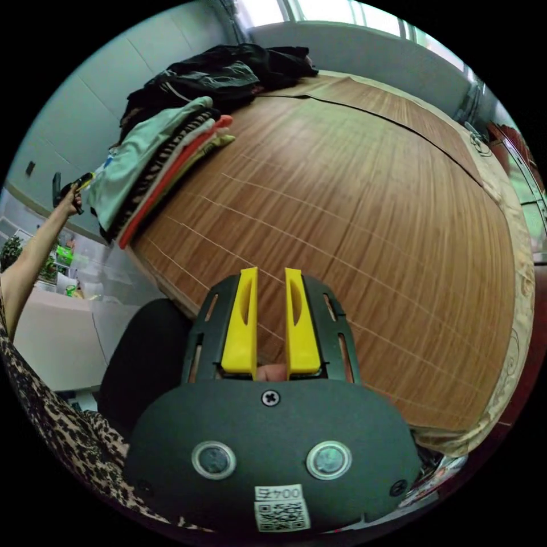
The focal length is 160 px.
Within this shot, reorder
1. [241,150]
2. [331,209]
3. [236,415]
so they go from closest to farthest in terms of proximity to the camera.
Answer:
[236,415] → [331,209] → [241,150]

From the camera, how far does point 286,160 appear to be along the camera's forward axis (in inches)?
12.12

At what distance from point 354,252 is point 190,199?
1.272 feet

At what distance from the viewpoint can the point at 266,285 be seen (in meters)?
0.253

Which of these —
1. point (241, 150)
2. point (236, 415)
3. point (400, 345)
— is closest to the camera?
point (236, 415)

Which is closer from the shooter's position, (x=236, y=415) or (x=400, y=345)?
(x=236, y=415)

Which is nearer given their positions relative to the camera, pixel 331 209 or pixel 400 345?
pixel 400 345

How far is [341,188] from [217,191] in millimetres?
269

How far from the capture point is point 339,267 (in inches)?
9.50

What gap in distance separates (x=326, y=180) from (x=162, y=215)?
0.411 metres

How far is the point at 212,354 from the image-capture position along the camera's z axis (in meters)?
0.064

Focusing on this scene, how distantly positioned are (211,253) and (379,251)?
30.2 cm

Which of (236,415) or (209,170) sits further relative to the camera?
(209,170)

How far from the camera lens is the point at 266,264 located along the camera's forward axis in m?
0.262

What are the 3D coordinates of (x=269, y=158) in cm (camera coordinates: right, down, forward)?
(-1.1, -28.6, 32.0)

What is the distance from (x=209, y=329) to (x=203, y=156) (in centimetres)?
51.7

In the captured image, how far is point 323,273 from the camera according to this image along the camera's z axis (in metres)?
0.243

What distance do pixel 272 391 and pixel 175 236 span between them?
14.87 inches

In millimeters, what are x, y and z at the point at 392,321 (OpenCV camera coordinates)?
(189, 70, 210)

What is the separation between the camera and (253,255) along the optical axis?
10.63 inches

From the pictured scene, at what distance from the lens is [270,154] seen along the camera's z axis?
12.72 inches

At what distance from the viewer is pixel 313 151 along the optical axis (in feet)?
1.000

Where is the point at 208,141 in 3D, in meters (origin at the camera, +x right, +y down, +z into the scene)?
(-0.182, -0.379, 0.324)
